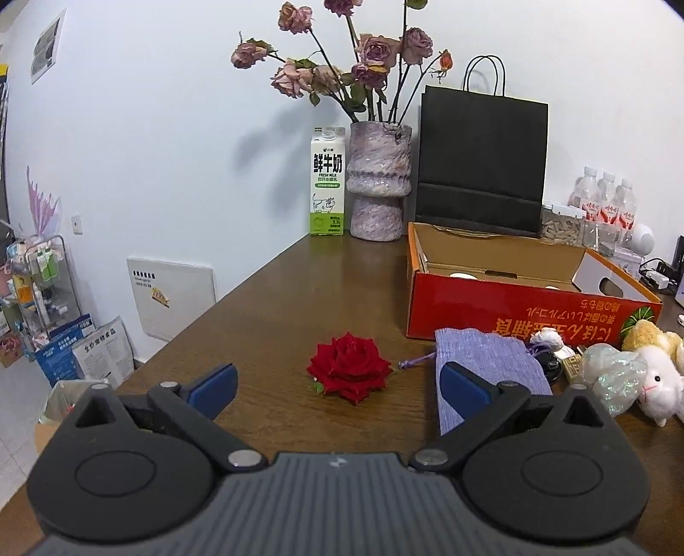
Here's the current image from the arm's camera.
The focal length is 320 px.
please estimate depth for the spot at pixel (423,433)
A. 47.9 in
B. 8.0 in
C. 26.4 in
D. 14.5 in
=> B. 8.0 in
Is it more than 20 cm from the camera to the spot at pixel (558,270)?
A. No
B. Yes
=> B. Yes
